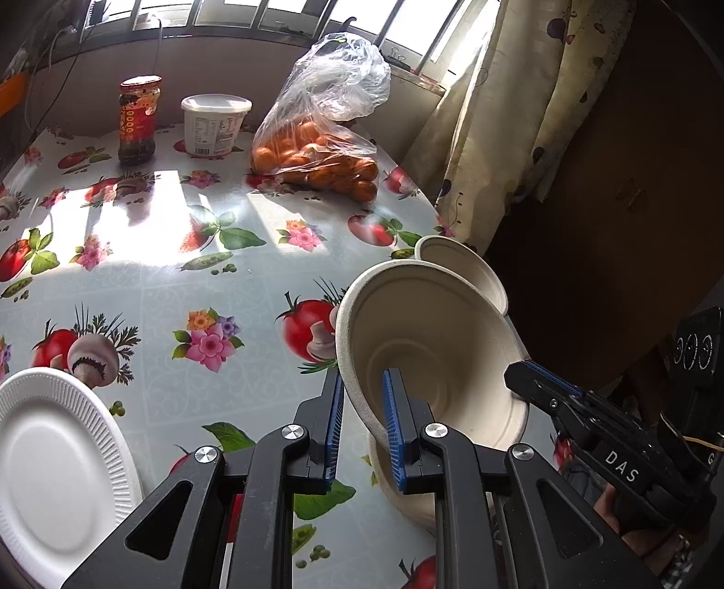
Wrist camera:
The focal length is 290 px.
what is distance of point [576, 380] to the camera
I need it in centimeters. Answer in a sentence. The range from the camera to point [576, 380] is 74.3 cm.
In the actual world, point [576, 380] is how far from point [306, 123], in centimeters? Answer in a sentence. As the crow flies, point [576, 380] to point [306, 123] is 105.9 cm.
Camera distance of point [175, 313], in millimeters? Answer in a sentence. The depth of point [175, 313] is 202 mm.
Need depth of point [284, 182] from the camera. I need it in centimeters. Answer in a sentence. Point [284, 182] lies at roughly 39.2 cm from the camera.
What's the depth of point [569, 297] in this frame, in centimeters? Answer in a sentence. The range from the camera to point [569, 297] is 76.8 cm.
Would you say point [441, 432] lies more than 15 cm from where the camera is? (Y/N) N
